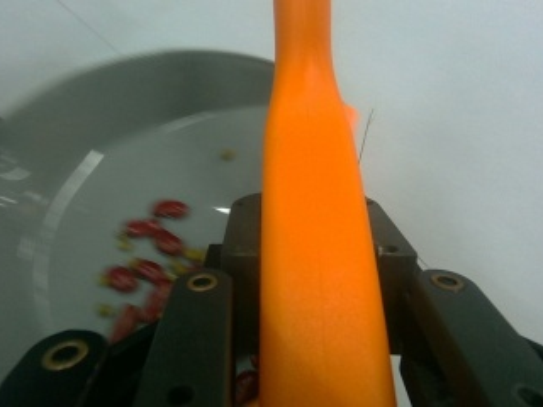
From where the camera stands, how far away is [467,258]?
142 millimetres

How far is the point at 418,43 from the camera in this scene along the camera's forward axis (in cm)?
21.3

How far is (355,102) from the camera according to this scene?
0.635 feet

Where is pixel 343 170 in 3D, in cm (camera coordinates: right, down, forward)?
(1.7, -0.8, 8.6)

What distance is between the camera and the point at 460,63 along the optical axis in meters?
0.199

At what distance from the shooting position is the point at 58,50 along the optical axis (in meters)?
0.254

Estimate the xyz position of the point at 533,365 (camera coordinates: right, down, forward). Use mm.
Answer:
(37, 23, 52)

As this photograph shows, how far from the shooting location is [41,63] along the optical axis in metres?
0.248

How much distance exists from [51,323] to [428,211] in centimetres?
16.4

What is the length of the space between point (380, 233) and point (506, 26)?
19.8 cm

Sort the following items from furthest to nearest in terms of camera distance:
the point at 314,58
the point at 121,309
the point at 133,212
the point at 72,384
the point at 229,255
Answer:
the point at 133,212, the point at 121,309, the point at 314,58, the point at 229,255, the point at 72,384

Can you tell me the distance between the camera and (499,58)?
0.197 m

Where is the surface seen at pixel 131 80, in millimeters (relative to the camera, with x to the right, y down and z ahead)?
(-74, -65, 193)

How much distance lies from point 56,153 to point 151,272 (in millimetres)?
88

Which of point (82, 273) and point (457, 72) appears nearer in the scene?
point (82, 273)

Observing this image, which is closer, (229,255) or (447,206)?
(229,255)

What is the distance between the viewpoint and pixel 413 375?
2.84 inches

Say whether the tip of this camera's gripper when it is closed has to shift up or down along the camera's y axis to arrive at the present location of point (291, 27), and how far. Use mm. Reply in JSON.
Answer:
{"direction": "up", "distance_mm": 58}

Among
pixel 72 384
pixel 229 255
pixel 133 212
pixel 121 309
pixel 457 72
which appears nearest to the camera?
pixel 72 384

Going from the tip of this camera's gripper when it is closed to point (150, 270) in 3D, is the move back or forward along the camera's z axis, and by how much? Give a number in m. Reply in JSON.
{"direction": "forward", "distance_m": 0.045}

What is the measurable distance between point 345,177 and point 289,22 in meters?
0.050

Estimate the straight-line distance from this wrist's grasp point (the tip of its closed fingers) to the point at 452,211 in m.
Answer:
0.079

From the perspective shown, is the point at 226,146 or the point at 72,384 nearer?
the point at 72,384

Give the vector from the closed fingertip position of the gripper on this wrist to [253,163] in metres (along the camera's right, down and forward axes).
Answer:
(-0.017, -0.028, 0.070)

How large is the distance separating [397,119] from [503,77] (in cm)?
6.2

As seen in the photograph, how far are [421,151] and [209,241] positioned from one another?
0.347ft

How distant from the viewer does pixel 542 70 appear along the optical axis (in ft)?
0.619
